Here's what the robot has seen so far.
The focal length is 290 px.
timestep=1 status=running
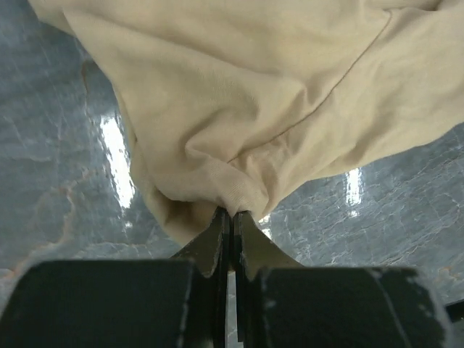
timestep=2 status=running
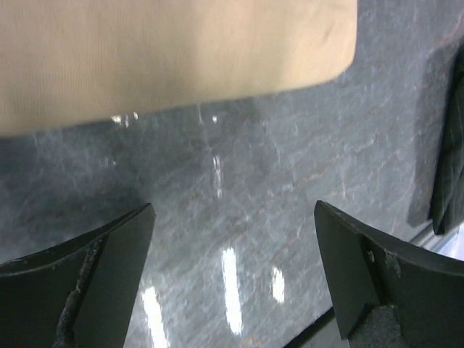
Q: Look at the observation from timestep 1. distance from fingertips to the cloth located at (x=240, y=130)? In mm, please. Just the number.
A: 47
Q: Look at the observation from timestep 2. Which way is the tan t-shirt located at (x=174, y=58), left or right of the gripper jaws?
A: left
